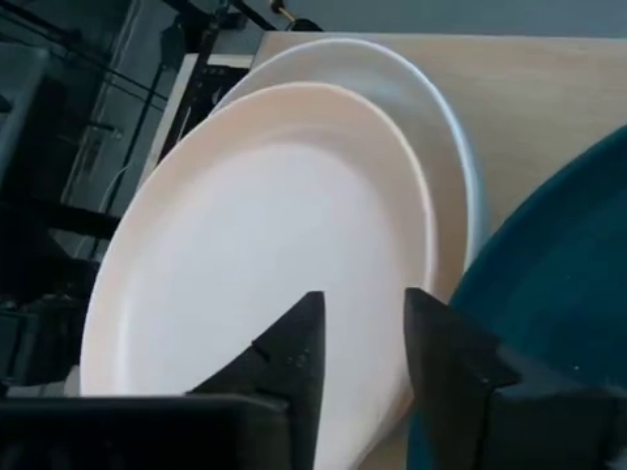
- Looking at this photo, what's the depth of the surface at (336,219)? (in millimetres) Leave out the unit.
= 200
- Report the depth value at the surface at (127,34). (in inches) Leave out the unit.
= 119.6
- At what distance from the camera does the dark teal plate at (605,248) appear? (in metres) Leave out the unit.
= 0.113
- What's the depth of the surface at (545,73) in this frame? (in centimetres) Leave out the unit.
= 15.3
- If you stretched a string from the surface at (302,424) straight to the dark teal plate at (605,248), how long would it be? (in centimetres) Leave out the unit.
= 9.8
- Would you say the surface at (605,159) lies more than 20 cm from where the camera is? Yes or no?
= No
